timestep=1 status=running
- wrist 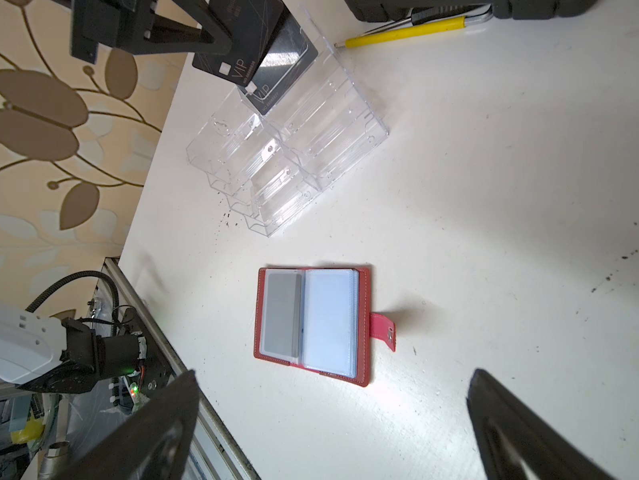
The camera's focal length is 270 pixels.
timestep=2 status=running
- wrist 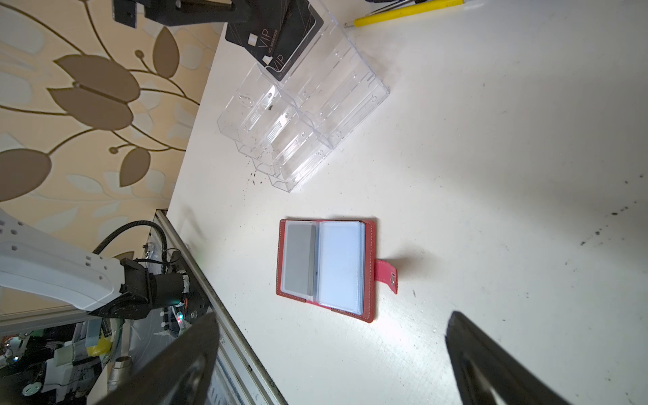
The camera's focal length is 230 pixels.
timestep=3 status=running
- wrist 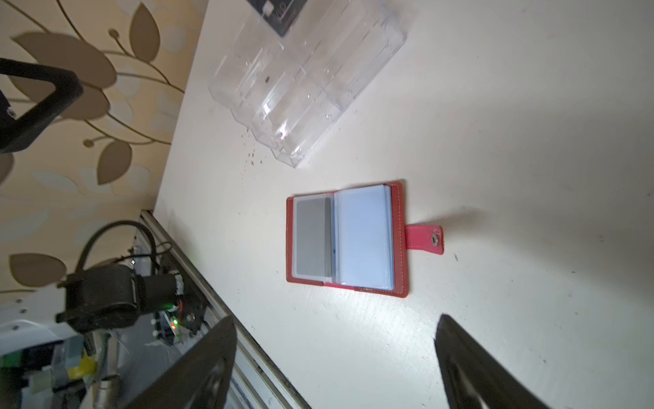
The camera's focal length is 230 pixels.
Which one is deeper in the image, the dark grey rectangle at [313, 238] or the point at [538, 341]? The dark grey rectangle at [313, 238].
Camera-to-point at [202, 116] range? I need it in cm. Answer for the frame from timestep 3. 48.2 centimetres.
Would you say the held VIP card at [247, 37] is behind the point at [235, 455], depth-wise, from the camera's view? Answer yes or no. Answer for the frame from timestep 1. No.
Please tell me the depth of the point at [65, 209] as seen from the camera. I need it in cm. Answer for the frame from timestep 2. 57.3 centimetres.
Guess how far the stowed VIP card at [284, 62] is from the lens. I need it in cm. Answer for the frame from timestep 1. 26.1 centimetres.
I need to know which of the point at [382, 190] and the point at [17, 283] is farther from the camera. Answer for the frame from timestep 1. The point at [17, 283].
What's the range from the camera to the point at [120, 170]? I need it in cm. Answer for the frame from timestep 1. 67.2 centimetres.
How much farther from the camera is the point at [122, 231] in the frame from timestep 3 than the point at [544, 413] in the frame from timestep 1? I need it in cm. 46.3 centimetres.
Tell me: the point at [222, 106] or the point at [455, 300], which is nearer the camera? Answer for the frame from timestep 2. The point at [455, 300].
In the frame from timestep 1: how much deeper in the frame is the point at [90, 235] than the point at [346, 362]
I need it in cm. 41.5 centimetres.
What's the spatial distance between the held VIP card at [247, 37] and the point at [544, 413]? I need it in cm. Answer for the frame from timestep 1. 36.6 centimetres.
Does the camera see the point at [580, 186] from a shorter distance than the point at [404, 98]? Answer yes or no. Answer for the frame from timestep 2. Yes.
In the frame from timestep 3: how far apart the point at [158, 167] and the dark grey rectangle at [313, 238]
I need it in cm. 62.4 centimetres.
